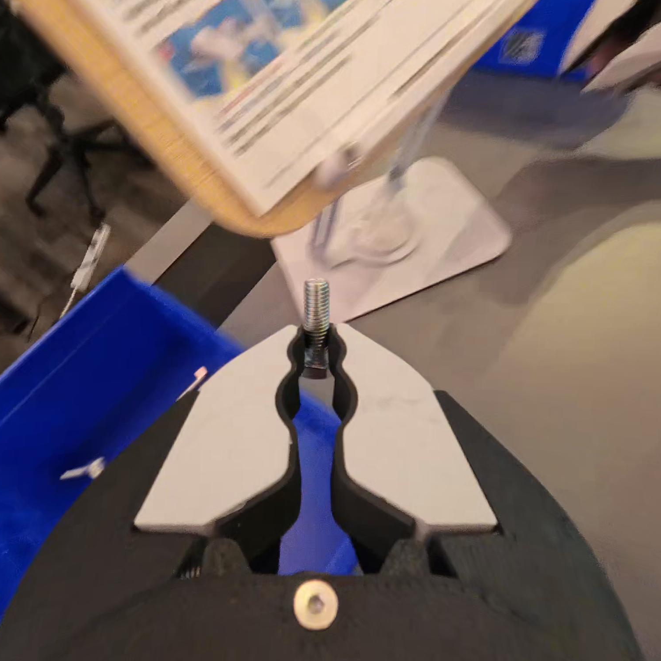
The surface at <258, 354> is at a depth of 10.7 cm.
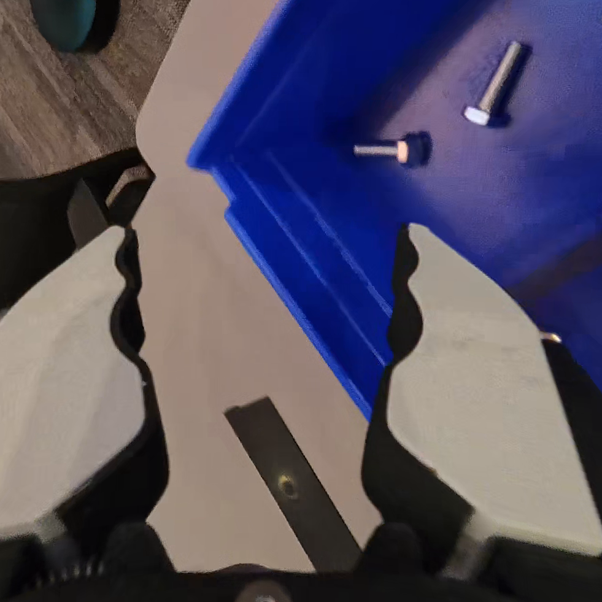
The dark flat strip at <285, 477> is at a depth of 50.0 cm.
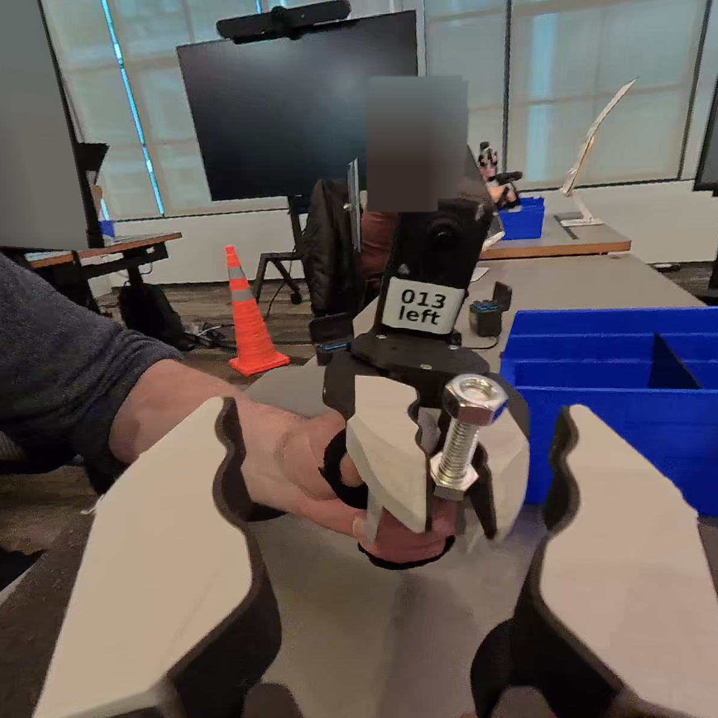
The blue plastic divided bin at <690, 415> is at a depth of 28.5 cm.
